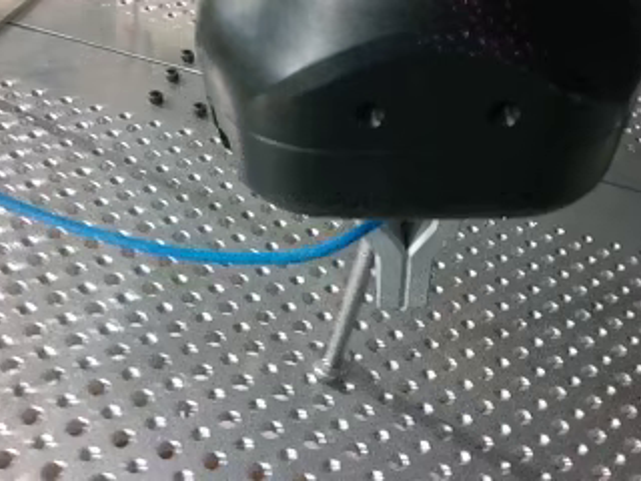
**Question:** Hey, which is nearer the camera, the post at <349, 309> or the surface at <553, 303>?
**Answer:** post at <349, 309>

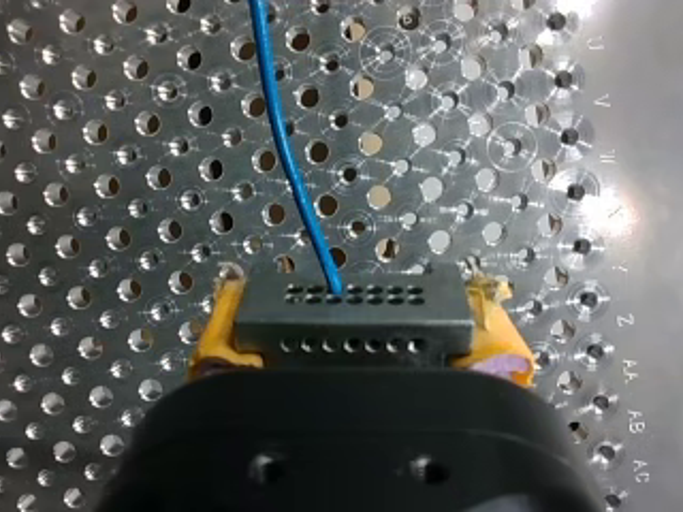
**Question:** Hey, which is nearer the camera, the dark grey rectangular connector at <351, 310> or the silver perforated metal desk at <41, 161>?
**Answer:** dark grey rectangular connector

